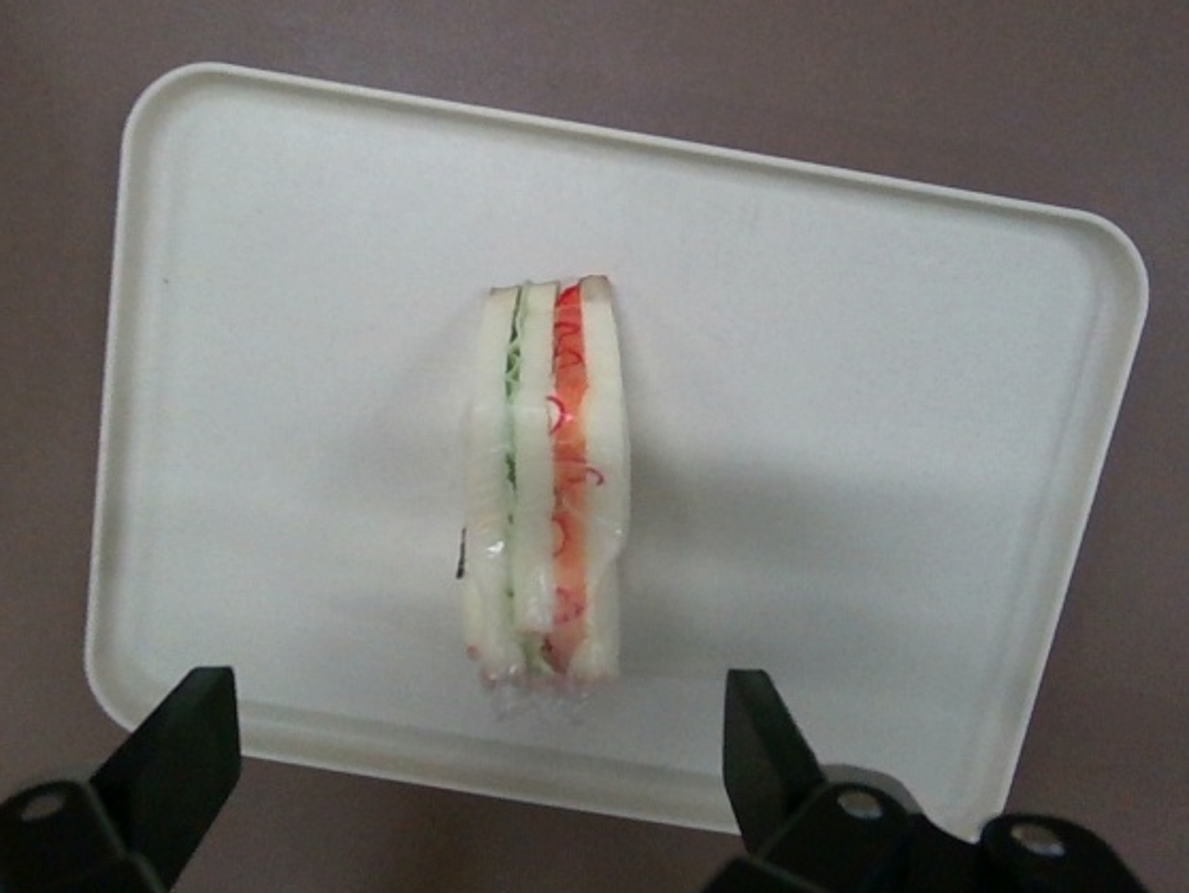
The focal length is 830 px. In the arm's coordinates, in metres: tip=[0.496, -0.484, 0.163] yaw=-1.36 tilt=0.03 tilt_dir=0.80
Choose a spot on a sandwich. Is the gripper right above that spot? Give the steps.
Sandwich: pixel (548, 482)
Spot straight below the gripper: (514, 538)
Gap right in the image ≈ 0.011 m
Gap up in the image ≈ 0.018 m
Image right, in the arm's axes = (cos(yaw), sin(yaw)) = (cos(-1.36), sin(-1.36)) = (0.209, -0.978)
Image up, in the arm's axes = (-sin(yaw), cos(yaw)) = (0.978, 0.209)
Move = gap right * image right + gap up * image up = 0.011 * (0.209, -0.978) + 0.018 * (0.978, 0.209) = (0.020, -0.007) m
New position = tip + move = (0.496, -0.484) + (0.020, -0.007) = (0.516, -0.491) m
Length of the move = sqrt(0.020^2 + (-0.007)^2) = 0.021 m
Lined up (within 0.02 m)? 0.021 >= 0.02, so no
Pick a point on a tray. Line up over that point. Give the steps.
Tray: pixel (864, 448)
Spot straight below the gripper: (514, 538)
Gap right in the image ≈ 0.131 m
Gap up in the image ≈ 0.017 m
Image right, in the arm's axes = (cos(yaw), sin(yaw)) = (cos(-1.36), sin(-1.36)) = (0.209, -0.978)
Image up, in the arm's axes = (-sin(yaw), cos(yaw)) = (0.978, 0.209)
Move = gap right * image right + gap up * image up = 0.131 * (0.209, -0.978) + 0.017 * (0.978, 0.209) = (0.044, -0.125) m
New position = tip + move = (0.496, -0.484) + (0.044, -0.125) = (0.540, -0.609) m
Length of the move = sqrt(0.044^2 + (-0.125)^2) = 0.133 m
Lined up to begin with (within 0.02 m)? 0.133 >= 0.02, so no
